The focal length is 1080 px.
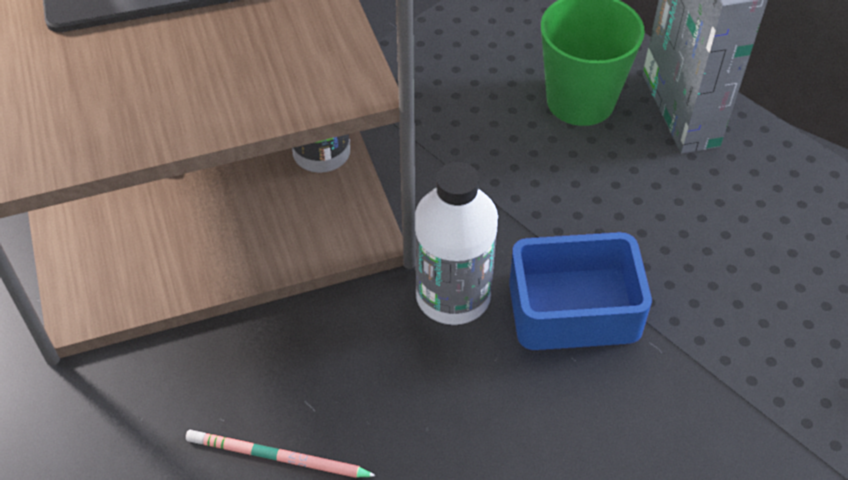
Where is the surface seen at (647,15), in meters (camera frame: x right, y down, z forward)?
(0.275, -0.276, 1.326)

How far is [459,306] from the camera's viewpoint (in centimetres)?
83.4

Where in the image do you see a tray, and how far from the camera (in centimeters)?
(578, 286), 87.1 centimeters

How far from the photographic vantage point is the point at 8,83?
0.757m

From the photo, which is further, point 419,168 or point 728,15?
point 419,168

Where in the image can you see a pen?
[276,454]

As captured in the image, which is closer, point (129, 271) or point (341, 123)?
point (341, 123)

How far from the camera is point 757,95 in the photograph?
1312 mm

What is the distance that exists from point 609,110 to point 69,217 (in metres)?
0.482

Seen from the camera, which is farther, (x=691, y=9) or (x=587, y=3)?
(x=587, y=3)

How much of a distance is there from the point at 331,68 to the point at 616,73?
281mm

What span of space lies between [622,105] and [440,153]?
180mm

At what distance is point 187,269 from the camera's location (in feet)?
2.852

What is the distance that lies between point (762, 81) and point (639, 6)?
174mm

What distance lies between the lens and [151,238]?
88.8 cm

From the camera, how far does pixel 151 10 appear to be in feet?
2.605

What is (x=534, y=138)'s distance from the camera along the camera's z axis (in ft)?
3.196

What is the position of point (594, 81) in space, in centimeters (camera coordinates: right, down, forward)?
(14.7, -13.6, 92.6)

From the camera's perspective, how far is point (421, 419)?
802 mm
